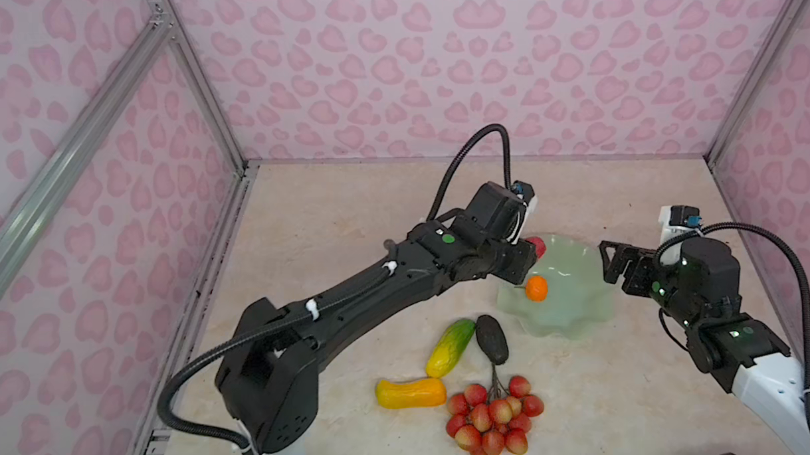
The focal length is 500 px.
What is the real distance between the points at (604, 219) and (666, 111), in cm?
30.1
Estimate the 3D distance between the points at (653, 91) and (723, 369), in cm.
71.8
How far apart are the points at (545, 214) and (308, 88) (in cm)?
60.4
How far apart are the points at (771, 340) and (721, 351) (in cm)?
5.7
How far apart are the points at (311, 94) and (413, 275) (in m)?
0.712
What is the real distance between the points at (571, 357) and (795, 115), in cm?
65.9
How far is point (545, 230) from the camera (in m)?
1.094
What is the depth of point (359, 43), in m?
1.032
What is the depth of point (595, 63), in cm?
107.3
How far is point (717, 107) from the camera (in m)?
1.159
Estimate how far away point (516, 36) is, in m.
1.031
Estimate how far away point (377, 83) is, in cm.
110.4
